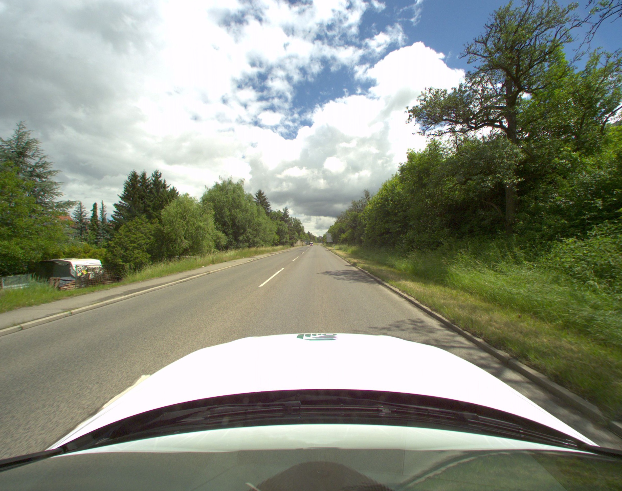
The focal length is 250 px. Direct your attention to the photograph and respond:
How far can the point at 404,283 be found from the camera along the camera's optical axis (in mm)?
7601

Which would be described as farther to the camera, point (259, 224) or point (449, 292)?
point (259, 224)

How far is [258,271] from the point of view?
13.7 metres

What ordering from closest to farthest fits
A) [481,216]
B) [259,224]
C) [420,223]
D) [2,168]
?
[481,216] < [420,223] < [2,168] < [259,224]

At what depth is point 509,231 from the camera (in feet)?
37.2

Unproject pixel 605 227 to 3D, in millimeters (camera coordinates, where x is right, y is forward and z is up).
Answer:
(8285, 6797, 509)

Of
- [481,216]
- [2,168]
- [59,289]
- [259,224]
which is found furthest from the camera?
[259,224]

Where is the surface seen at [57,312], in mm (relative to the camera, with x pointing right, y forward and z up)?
(-6535, 6436, -1701)

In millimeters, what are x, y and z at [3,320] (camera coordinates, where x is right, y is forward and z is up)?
(-7147, 5824, -1721)

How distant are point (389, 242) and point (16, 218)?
27.3m

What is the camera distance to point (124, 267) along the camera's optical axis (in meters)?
19.6

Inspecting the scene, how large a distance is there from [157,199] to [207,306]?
44.6 metres

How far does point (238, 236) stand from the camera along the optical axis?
37590 mm

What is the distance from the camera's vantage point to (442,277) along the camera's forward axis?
8.82 m

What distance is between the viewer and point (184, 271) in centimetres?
1557

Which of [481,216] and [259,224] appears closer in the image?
[481,216]

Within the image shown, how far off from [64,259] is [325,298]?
1033 inches

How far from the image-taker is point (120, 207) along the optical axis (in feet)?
140

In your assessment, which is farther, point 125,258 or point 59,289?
point 125,258

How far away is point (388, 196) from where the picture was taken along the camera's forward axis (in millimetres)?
18257

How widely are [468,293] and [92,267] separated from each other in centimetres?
2375

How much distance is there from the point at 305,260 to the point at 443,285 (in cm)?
1348

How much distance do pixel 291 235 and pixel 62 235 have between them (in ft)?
194
